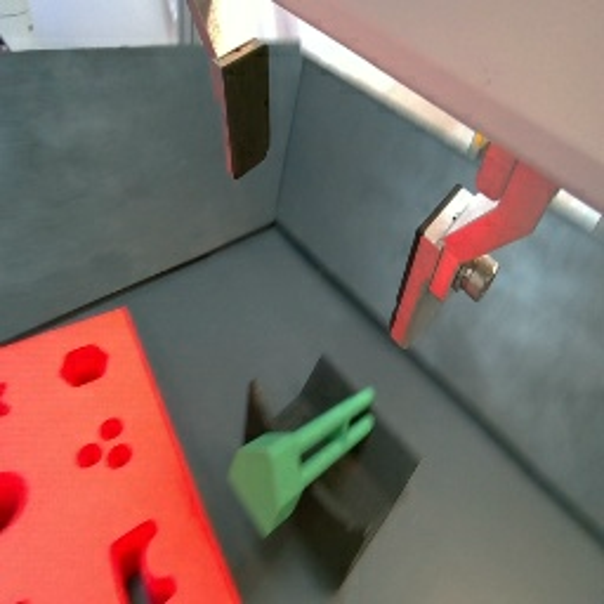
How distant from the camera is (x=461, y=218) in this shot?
0.331 ft

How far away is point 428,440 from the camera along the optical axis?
388 mm

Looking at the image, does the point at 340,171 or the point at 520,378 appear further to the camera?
the point at 340,171

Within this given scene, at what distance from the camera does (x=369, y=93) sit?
0.555 m

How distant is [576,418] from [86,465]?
0.456 metres

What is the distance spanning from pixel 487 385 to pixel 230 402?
0.284 metres

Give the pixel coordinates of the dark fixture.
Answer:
[359,510]

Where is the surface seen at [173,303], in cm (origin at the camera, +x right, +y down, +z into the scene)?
(-14.4, -0.1, 43.8)

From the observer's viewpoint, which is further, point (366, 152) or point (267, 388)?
point (366, 152)

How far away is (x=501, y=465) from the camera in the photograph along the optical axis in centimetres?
38.5

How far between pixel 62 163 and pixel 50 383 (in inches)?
7.81

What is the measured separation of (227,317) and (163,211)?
5.11 inches

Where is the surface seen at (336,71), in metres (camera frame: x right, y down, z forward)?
(0.066, -0.279, 0.589)

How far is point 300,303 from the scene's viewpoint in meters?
0.480

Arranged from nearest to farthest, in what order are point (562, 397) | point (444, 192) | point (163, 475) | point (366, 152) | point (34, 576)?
point (34, 576), point (163, 475), point (562, 397), point (444, 192), point (366, 152)

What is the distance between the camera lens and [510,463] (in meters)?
0.390

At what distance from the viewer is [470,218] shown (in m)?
0.096

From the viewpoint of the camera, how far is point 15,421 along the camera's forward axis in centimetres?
26.6
